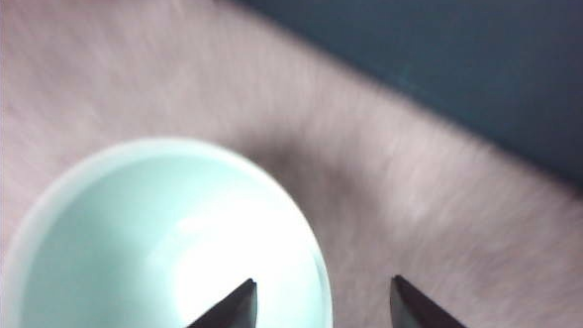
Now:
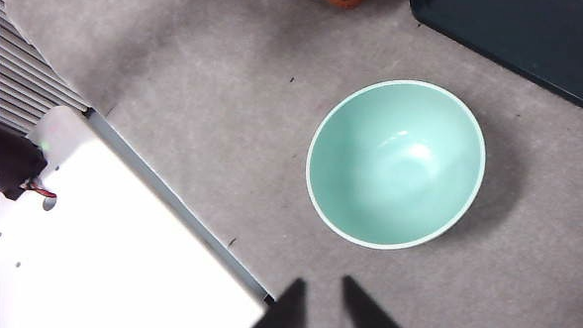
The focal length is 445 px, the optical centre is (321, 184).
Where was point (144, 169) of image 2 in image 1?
out of view
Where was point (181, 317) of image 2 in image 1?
out of view
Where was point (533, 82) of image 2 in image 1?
[406, 100]
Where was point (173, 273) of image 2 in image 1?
out of view
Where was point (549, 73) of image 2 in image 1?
[429, 87]
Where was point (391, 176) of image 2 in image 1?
[195, 285]
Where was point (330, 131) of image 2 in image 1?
[42, 249]
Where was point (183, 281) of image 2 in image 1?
out of view
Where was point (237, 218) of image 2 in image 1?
out of view
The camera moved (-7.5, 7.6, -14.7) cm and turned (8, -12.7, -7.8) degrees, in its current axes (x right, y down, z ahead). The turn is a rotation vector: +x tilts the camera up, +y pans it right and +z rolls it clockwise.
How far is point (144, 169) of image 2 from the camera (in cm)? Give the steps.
Match in image 1: out of view, so can't triangulate
Depth by eye ≈ 44.6 cm
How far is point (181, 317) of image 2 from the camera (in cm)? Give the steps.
Match in image 1: out of view, so can't triangulate
Depth by eye ≈ 37.7 cm
